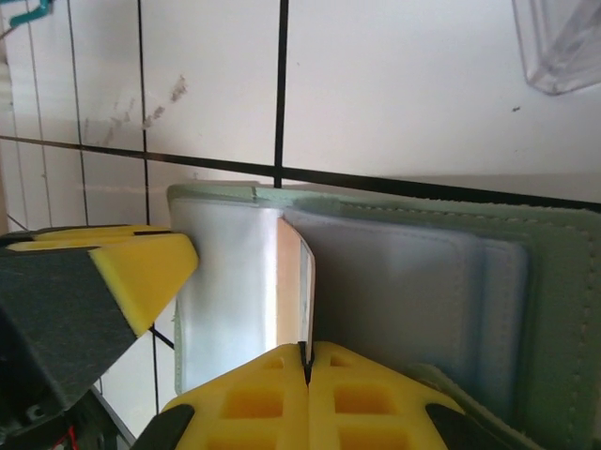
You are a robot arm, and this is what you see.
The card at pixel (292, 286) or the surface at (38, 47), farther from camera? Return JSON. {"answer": "surface at (38, 47)"}
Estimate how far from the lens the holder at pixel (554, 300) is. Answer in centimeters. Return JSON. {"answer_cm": 7.3}
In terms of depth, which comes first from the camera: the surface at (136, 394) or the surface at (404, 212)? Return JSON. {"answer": "surface at (404, 212)"}
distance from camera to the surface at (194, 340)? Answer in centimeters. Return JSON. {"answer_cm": 17.8}
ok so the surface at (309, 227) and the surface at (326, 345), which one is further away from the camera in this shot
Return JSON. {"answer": "surface at (309, 227)"}
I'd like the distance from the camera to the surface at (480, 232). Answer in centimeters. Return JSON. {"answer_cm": 8.1}
